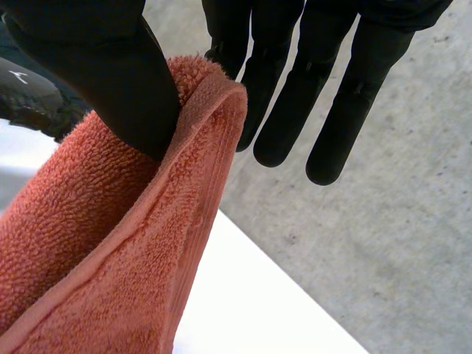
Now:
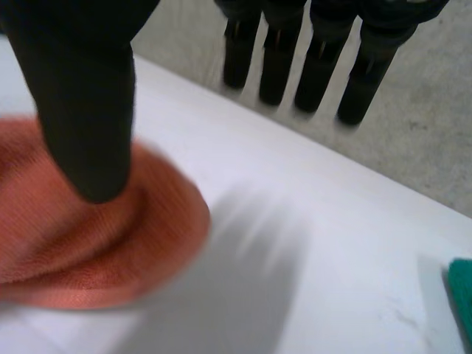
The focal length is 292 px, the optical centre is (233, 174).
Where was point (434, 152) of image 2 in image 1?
[389, 323]
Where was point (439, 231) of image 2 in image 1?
out of view
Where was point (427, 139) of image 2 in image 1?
[385, 310]
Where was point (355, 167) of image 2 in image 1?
[320, 317]
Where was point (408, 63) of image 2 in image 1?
[379, 242]
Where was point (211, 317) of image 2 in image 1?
out of view
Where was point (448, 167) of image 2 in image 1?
[400, 340]
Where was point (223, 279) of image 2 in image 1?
out of view
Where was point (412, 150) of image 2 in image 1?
[372, 315]
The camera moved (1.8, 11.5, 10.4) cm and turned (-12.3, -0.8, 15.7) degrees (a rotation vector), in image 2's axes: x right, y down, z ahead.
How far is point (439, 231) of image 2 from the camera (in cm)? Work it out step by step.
In image 1: out of view, so can't triangulate
Depth ≈ 41.3 cm
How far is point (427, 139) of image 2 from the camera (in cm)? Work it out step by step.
In image 1: (385, 310)
Lens distortion: small
Corrected for the turn = (385, 310) rotated by (12.3, 0.8, -15.7) degrees = (403, 198)
Parallax in y = 198 − 139 = 59 px
Pixels from centre = 198 − 174 = 24 px
Depth = (focal length × move down − pixels from centre × move ahead) / parallax = (292 × 11.5 − 24 × 10.4) / 59 = (3358 − 249.6) / 59 = 3108.4 / 59 = 52.7 cm
